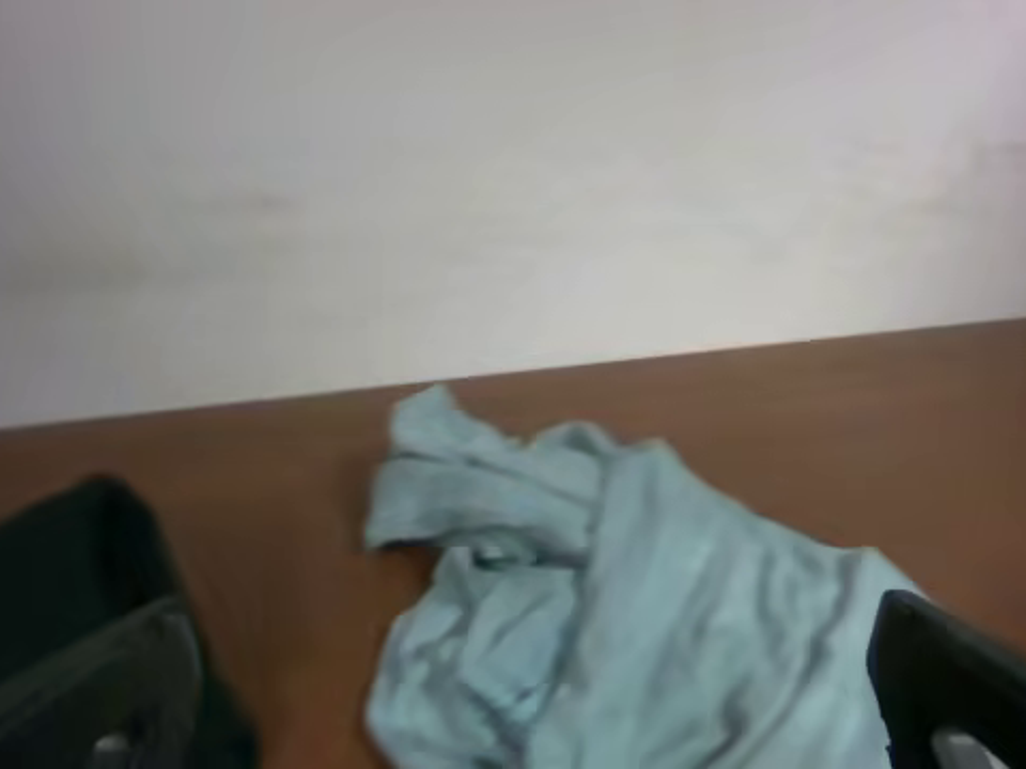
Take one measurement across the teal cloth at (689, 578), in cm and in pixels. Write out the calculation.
True size ≈ 24.6 cm
Edge pixels: (432, 578), (905, 578)
Apparent size = 905 - 432 = 473 px
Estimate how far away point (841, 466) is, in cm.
50.4
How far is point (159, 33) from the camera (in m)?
0.485
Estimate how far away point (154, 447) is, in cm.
53.5
